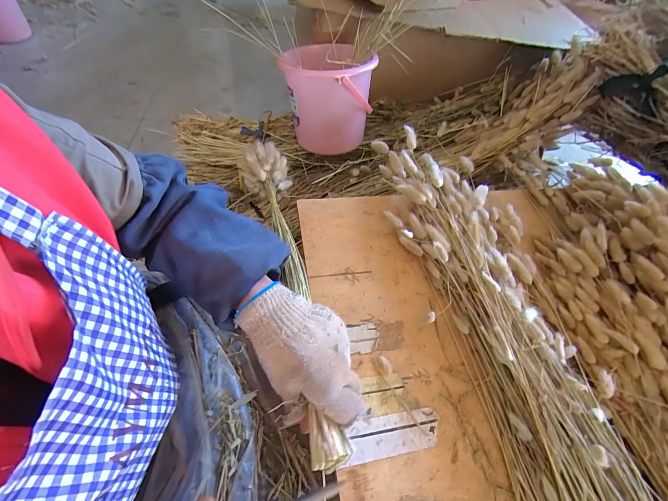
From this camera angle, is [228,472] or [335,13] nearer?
[228,472]

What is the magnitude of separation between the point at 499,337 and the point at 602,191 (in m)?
0.377

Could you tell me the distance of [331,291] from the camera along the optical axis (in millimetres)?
421

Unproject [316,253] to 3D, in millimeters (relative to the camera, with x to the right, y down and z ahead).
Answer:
(-27, 4, 456)

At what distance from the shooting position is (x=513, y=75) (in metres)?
0.829

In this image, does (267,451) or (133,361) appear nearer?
(133,361)

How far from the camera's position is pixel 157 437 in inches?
8.86

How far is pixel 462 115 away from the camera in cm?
81.0

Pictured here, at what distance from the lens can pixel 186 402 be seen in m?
0.327

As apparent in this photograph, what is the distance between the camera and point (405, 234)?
44.8 cm

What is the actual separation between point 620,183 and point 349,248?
0.470 meters

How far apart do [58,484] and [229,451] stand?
203 mm

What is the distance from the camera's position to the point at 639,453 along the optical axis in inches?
12.96

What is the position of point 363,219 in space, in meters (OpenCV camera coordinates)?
(0.049, -0.052, 0.503)

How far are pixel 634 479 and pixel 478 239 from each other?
0.282 metres

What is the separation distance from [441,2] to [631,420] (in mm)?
866

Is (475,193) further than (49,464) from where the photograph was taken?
Yes

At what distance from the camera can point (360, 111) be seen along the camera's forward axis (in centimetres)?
67.9

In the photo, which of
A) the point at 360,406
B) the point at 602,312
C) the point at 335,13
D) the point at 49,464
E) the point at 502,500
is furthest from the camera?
the point at 335,13

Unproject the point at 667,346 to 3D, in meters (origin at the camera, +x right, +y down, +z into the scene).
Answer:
(0.404, 0.116, 0.364)

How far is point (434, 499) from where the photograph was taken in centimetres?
30.3

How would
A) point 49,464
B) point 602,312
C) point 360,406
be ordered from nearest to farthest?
point 49,464, point 360,406, point 602,312

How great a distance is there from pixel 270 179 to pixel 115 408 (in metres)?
0.419
